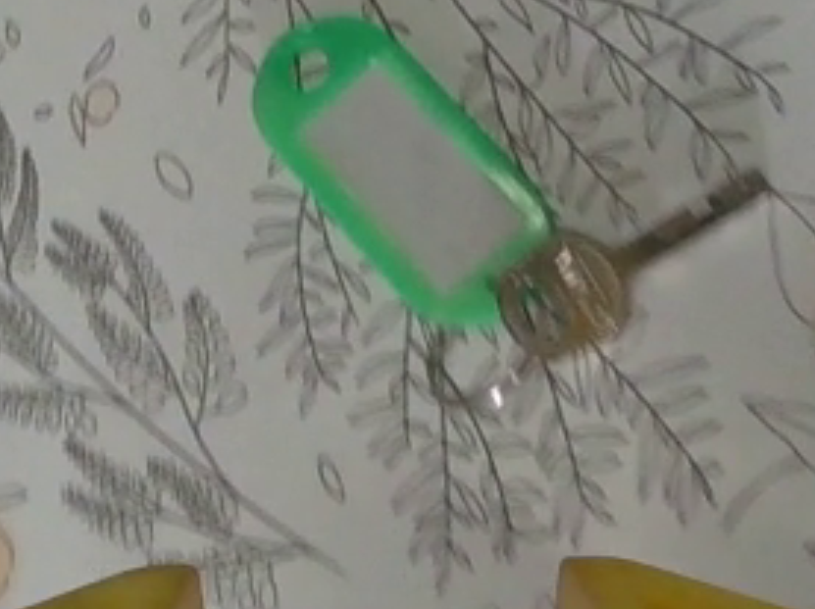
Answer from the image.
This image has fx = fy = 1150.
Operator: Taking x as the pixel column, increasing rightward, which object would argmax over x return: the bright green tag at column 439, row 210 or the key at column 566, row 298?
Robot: the key
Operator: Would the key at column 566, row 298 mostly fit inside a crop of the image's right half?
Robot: yes
